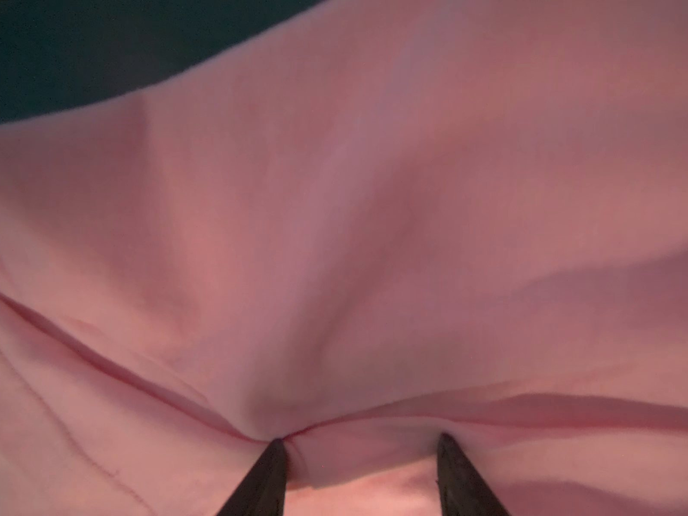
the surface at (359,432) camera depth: 9.1 centimeters
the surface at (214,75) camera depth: 8.2 centimeters
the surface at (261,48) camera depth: 7.8 centimeters
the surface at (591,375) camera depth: 7.3 centimeters
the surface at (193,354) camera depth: 9.6 centimeters
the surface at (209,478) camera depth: 10.4 centimeters
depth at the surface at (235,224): 8.8 centimeters
